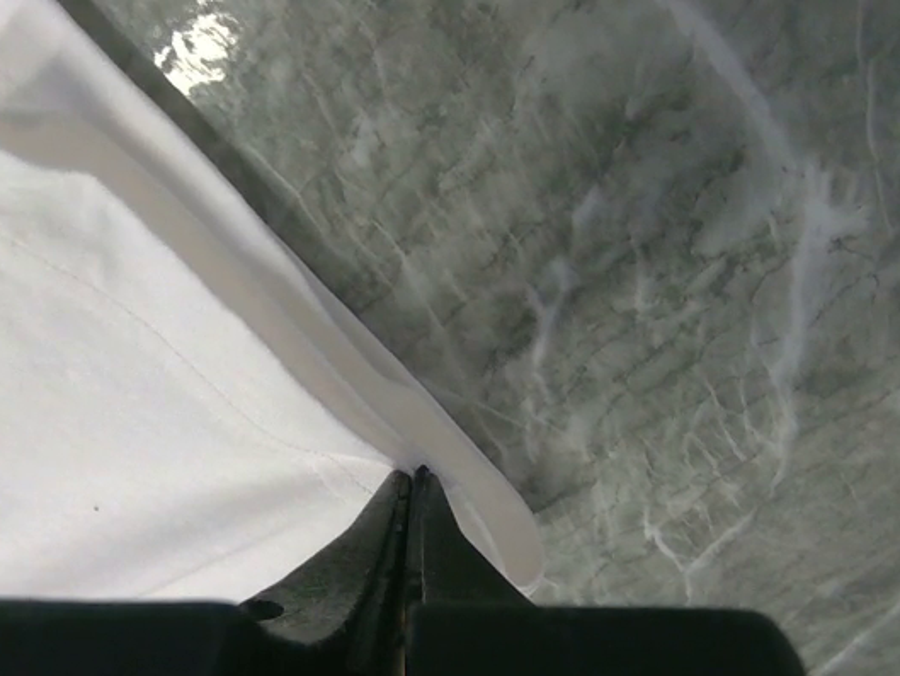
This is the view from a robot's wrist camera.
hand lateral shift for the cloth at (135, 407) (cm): left: 6.9
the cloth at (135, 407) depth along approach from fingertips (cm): 2.2
